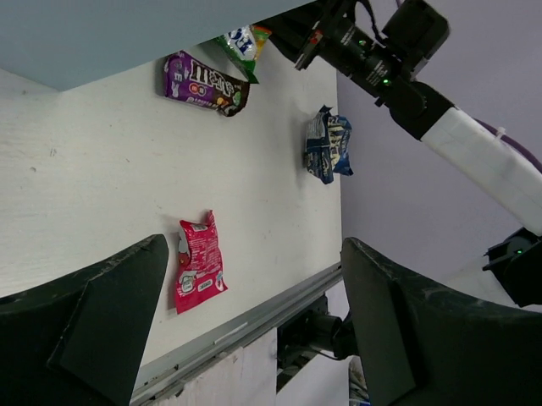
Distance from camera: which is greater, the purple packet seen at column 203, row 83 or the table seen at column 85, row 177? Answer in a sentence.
Between the purple packet seen at column 203, row 83 and the table seen at column 85, row 177, the more distant from the lens is the purple packet.
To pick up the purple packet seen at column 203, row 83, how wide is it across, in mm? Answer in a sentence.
For the purple packet seen at column 203, row 83, the width is 46 mm.
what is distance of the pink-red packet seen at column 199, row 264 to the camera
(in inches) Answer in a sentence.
The range from the camera to the pink-red packet seen at column 199, row 264 is 14.4 in.
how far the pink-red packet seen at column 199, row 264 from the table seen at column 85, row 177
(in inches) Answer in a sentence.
As the crow flies, the pink-red packet seen at column 199, row 264 to the table seen at column 85, row 177 is 5.8 in.
